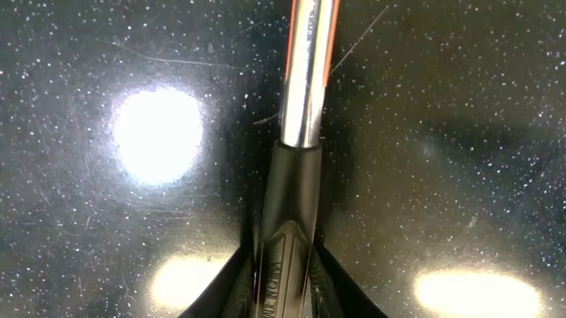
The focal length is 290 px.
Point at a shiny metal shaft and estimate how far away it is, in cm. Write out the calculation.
Location: (313, 20)
Endpoints: (287, 70), (327, 75)
Size in the image = sqrt((327 - 287)^2 + (75 - 70)^2) = 40 px
Real size: about 1.0 cm
Depth = focal length * real size / size in the image = 290 * 1.0 / 40 = 7.2 cm
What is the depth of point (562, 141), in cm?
8.4
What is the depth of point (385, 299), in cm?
10.3
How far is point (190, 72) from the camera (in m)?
0.07
